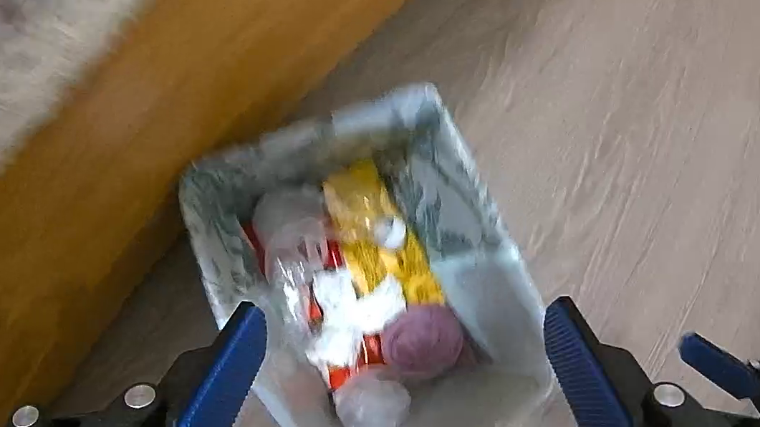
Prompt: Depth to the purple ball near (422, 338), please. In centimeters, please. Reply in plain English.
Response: Relative to the camera, the purple ball near (422, 338) sits at a depth of 37.9 centimeters.

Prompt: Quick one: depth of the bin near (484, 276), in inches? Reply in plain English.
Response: The estimated depth of the bin near (484, 276) from the camera is 13.1 inches.

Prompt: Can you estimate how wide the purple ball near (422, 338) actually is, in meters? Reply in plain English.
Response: To grasp the purple ball near (422, 338), the gripper must open about 0.075 meters.

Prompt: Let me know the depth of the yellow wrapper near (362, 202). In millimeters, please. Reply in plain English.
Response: The z-distance from the camera to the yellow wrapper near (362, 202) is 407 millimeters.

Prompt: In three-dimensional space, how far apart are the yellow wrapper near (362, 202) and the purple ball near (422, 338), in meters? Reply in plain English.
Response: Going straight from the yellow wrapper near (362, 202) to the purple ball near (422, 338) covers 0.135 meters.

